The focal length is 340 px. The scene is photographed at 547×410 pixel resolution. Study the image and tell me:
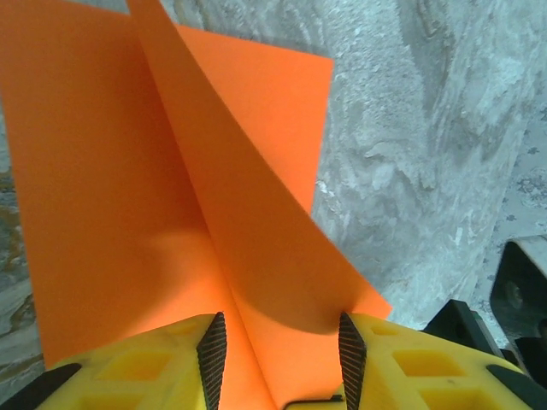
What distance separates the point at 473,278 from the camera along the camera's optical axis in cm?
53.0

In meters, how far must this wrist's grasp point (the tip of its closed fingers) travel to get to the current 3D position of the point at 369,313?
0.025

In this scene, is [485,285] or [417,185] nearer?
[417,185]

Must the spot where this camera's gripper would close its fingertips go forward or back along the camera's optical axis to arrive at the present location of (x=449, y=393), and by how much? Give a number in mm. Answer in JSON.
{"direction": "back", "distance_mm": 36}

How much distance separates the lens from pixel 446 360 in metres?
0.066

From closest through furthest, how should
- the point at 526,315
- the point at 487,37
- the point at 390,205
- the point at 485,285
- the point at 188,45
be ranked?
the point at 188,45, the point at 526,315, the point at 390,205, the point at 487,37, the point at 485,285

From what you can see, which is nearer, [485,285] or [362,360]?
[362,360]

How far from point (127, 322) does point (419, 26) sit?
0.181m

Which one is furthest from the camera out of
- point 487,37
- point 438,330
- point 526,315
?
point 487,37

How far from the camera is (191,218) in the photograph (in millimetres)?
96

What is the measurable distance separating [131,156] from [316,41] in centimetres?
7.5

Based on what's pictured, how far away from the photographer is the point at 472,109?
270mm

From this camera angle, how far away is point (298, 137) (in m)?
0.120

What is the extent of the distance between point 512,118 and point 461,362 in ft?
1.433

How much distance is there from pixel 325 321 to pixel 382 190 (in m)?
0.113

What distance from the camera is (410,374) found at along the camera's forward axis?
0.070 metres

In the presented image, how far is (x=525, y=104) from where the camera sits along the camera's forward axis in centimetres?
43.5

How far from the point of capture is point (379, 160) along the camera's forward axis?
0.176 meters

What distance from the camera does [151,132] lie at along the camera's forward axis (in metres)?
0.080

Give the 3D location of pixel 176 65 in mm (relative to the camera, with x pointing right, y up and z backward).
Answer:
(-19, 27, -63)

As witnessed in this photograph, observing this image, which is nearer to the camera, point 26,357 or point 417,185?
point 26,357

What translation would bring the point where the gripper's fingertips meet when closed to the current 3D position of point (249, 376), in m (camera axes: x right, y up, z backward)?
(-0.013, -0.035, -0.045)

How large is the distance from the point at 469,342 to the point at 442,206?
15.9 cm

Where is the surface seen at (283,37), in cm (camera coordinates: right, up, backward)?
(0.2, 5.2, -10.4)

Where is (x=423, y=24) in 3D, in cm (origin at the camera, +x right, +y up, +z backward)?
(7.4, 9.2, -16.9)

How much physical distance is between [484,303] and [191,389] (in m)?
0.690

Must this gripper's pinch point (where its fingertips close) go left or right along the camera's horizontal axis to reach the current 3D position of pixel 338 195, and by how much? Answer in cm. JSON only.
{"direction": "right", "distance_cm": 2.7}
